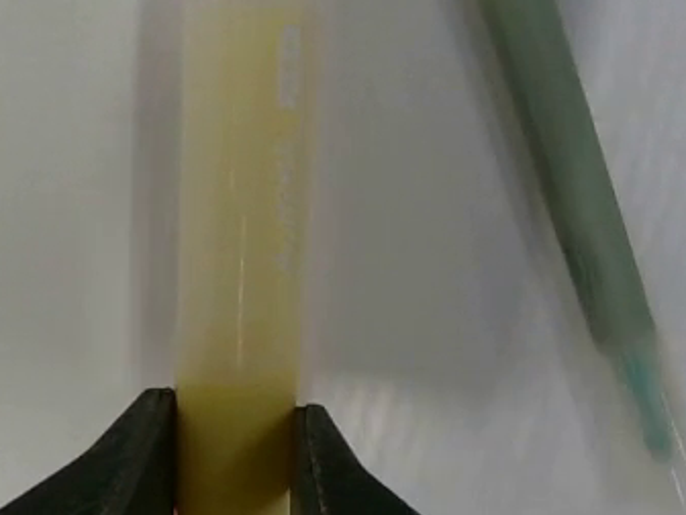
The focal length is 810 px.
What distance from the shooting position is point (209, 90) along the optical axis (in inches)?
5.26

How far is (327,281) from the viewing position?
0.518 feet

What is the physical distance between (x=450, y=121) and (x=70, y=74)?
0.234ft

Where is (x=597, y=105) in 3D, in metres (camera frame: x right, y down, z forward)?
(0.043, -0.026, 0.145)

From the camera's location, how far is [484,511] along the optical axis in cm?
17.0

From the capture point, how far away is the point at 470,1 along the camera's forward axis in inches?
5.57

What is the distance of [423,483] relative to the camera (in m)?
0.169

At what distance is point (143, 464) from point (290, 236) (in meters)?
0.049

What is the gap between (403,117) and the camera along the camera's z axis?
14.8 centimetres

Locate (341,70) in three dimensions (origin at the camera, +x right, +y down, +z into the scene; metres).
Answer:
(0.000, -0.033, 0.147)

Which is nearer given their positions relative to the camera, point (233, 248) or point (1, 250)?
point (233, 248)

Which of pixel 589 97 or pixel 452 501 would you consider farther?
pixel 452 501

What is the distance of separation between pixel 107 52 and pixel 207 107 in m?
0.029

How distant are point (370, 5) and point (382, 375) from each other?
2.76 inches

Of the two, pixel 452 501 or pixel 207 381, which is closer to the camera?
pixel 207 381

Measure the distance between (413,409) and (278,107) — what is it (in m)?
0.068

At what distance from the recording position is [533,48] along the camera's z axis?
14.1cm

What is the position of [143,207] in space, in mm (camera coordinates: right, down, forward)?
(-39, -10, 157)

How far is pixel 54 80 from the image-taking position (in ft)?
0.496

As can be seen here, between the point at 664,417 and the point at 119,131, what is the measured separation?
12.0cm

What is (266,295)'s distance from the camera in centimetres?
13.5
